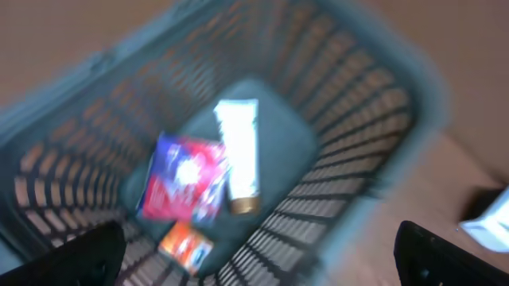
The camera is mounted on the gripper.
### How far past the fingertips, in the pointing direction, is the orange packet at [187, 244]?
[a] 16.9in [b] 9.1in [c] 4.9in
b

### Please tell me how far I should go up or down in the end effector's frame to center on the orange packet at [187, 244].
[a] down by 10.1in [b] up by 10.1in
a

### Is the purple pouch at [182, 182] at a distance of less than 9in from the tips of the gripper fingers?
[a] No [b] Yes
a

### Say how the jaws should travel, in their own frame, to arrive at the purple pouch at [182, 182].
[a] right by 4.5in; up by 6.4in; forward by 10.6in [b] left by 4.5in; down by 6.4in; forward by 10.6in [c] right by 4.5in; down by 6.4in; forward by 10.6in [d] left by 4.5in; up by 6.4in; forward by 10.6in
b

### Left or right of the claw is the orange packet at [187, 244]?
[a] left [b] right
a

